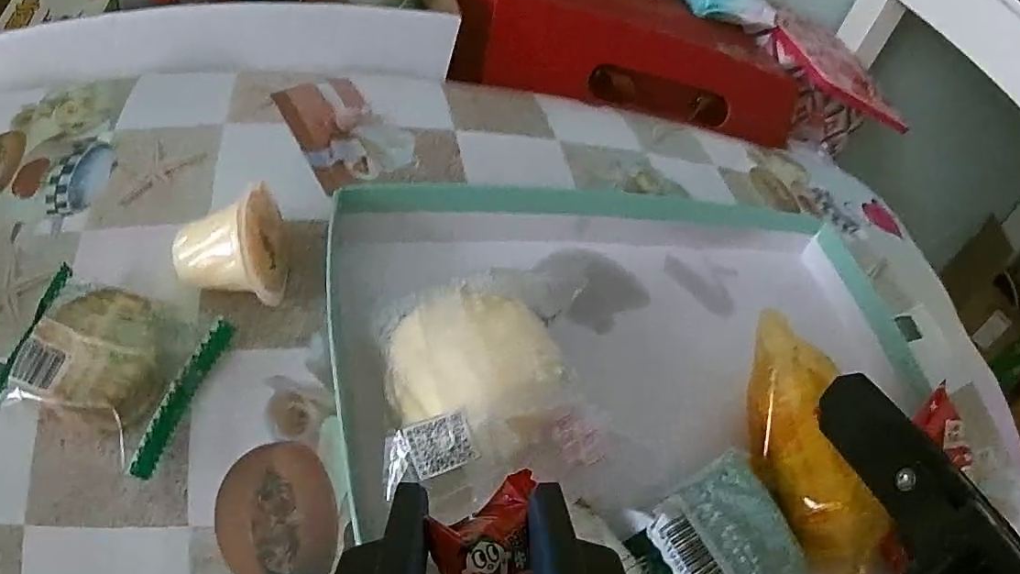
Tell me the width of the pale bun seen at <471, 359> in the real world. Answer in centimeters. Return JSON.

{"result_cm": 5.2}

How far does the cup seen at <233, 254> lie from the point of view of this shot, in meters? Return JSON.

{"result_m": 0.180}

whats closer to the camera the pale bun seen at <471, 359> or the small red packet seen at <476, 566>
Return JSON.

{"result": "small red packet"}

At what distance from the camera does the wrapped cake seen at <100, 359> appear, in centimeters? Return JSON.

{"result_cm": 15.5}

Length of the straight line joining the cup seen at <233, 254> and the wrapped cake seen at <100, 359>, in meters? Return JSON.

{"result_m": 0.059}

